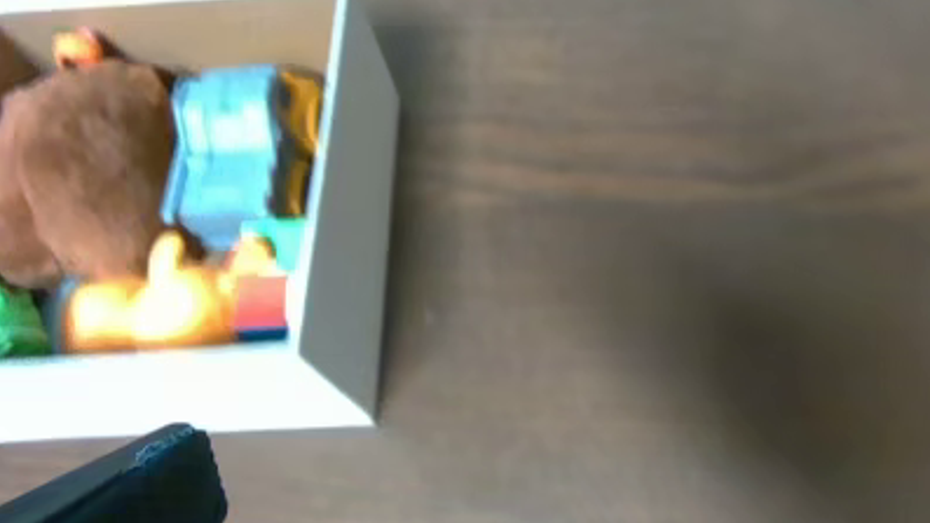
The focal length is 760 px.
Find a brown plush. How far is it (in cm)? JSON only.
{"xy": [73, 162], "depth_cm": 31.8}
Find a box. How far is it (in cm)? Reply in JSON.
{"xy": [265, 15], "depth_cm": 35.5}
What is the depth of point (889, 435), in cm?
33.3
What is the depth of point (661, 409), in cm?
34.3
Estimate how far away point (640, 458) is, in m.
0.334
